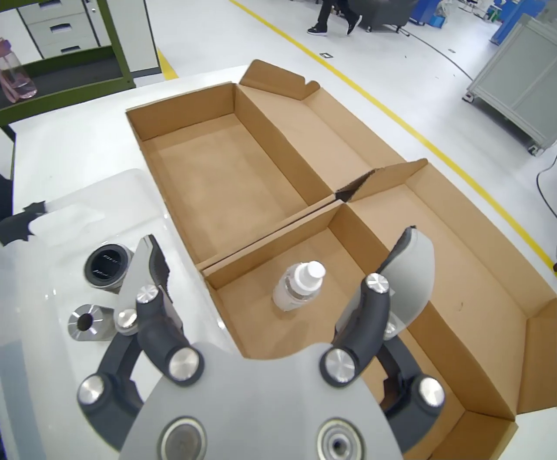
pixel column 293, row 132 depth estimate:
36.8 centimetres
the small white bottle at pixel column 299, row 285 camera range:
18.5 centimetres
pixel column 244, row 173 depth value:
37.8 centimetres
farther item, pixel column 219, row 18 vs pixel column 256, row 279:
pixel column 219, row 18
